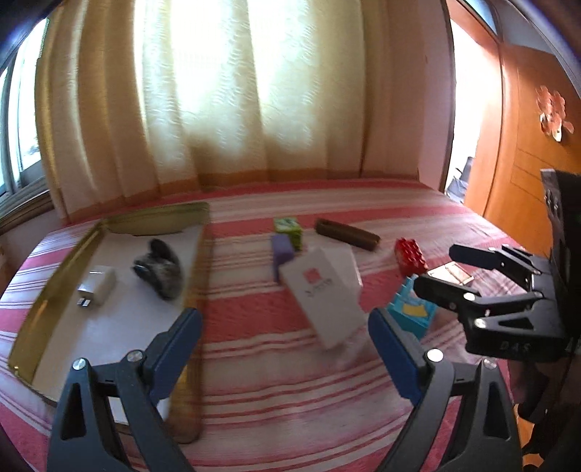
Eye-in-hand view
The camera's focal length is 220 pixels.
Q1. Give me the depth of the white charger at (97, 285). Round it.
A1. Around 18 centimeters.

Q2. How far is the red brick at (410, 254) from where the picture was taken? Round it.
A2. Around 25 centimeters.

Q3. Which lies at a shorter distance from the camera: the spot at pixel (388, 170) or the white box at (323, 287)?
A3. The white box at (323, 287).

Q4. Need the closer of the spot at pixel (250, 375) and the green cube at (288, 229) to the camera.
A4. The spot at pixel (250, 375).

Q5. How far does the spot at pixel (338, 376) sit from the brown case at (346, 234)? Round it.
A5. Around 20 centimeters.

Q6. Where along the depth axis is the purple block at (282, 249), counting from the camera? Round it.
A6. Around 22 centimeters.

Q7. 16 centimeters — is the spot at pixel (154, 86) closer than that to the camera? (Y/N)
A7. N.

